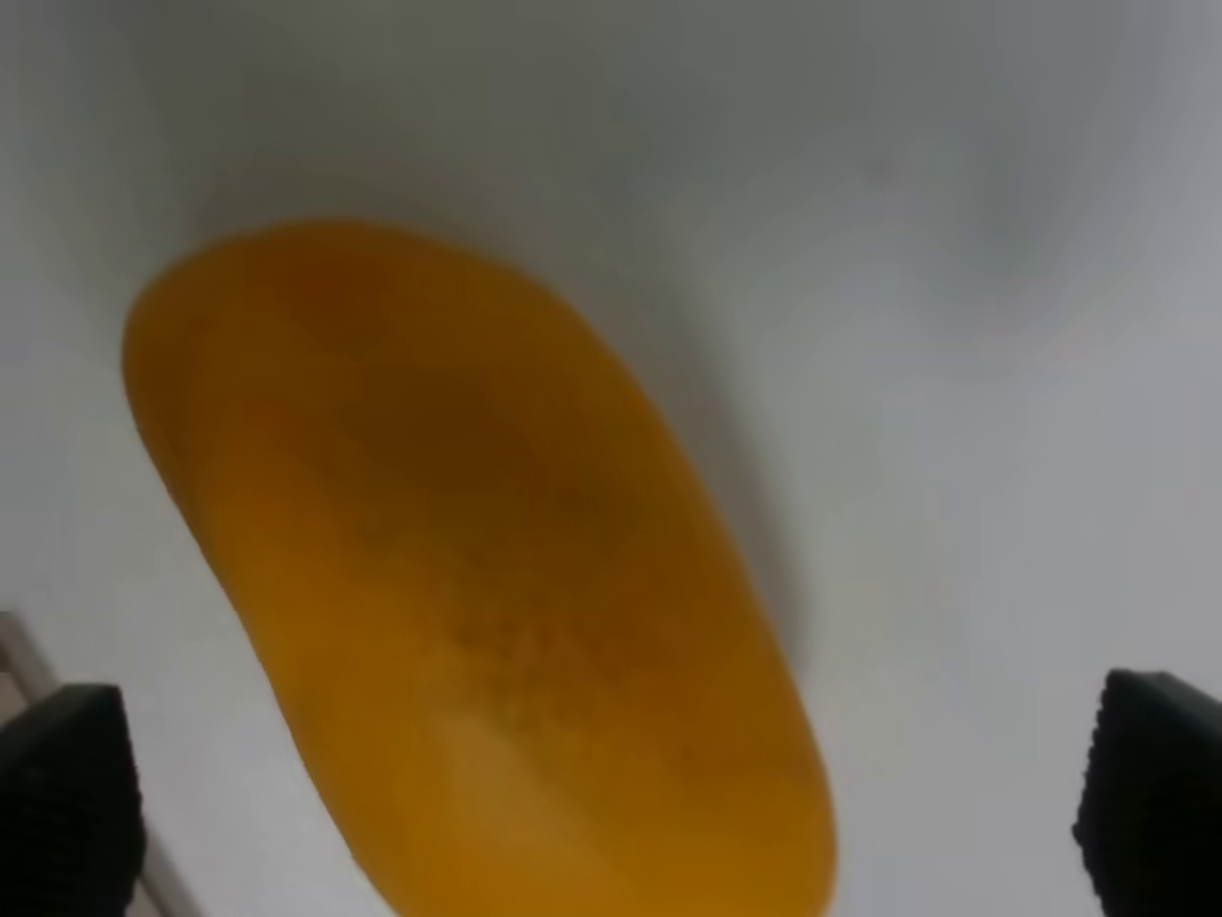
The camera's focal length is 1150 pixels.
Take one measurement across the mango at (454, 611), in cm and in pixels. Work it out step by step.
Actual size ≈ 5.8 cm
Opposite edges: (278, 700), (702, 488)
Apparent size = √((702 - 278)² + (700 - 488)²) = 474 px
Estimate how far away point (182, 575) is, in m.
0.17
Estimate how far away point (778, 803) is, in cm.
14.1
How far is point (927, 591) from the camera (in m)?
0.19
